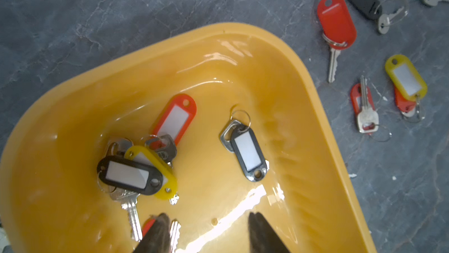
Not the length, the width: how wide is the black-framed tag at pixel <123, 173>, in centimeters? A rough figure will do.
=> about 2 centimeters
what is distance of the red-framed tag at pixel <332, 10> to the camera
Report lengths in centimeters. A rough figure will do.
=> about 18 centimeters
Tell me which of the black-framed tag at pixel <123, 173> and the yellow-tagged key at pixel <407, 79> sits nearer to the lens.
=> the black-framed tag
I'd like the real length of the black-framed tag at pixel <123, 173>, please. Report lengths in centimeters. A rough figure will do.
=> about 5 centimeters
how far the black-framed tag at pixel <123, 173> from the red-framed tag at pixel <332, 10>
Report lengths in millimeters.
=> about 224 millimeters
